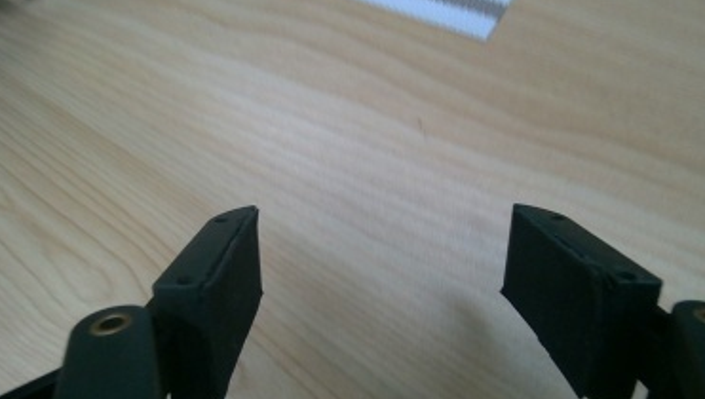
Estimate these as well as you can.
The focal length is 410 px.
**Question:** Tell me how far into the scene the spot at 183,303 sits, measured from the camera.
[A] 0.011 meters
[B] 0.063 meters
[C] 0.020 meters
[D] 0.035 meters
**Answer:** B

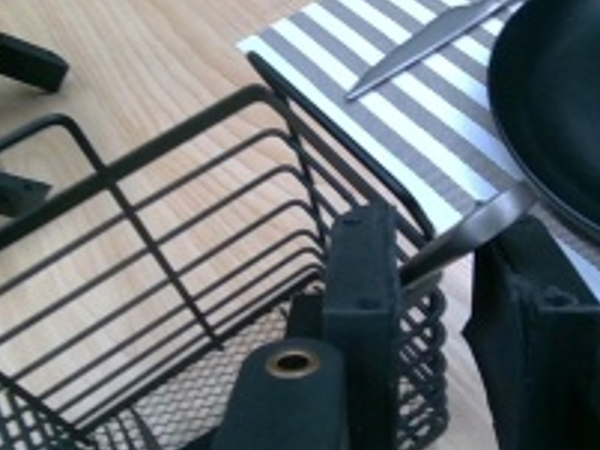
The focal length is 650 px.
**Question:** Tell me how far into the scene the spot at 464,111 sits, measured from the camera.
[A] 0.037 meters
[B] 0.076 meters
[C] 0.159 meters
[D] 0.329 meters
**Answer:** D

